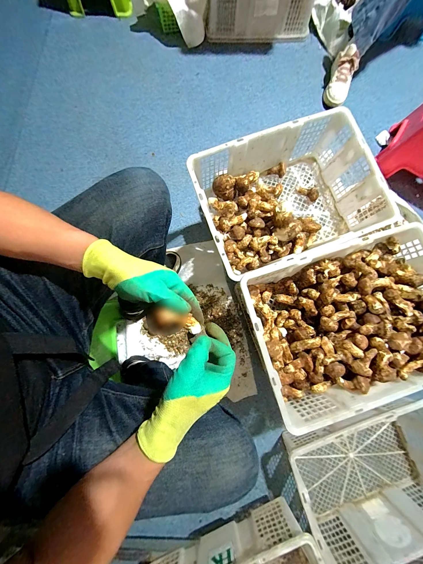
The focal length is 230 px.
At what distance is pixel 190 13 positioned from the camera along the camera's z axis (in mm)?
1036

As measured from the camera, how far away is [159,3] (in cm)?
102.7

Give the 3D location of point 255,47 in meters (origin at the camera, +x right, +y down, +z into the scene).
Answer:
(0.225, -1.183, 1.140)

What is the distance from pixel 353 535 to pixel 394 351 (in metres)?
0.67

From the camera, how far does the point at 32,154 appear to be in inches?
37.89

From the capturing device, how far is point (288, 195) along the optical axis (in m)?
0.77

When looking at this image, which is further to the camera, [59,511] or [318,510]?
[318,510]

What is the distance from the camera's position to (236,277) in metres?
0.56

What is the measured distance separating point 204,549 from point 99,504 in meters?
0.60

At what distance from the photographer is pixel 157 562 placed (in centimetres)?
64.7

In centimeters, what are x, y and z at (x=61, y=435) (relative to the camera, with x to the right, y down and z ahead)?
(-23.0, 23.5, 34.7)

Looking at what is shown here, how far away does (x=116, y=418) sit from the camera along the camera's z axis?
37.5 cm

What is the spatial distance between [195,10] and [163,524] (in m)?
2.07

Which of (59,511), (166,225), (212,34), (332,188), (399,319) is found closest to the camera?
(59,511)

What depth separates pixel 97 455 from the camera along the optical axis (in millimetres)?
340

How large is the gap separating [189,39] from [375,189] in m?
1.20

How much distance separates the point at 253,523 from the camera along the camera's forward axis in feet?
2.14

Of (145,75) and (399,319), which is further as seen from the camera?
(145,75)

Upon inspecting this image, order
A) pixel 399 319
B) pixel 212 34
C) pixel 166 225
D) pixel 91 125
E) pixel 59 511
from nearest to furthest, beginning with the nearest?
pixel 59 511 < pixel 166 225 < pixel 399 319 < pixel 91 125 < pixel 212 34

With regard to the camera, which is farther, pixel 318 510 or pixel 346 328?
pixel 318 510

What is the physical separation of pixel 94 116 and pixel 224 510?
166.0 cm

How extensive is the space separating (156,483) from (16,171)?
4.033ft

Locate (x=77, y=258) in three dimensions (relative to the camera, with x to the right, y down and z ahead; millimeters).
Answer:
(-195, -34, 329)
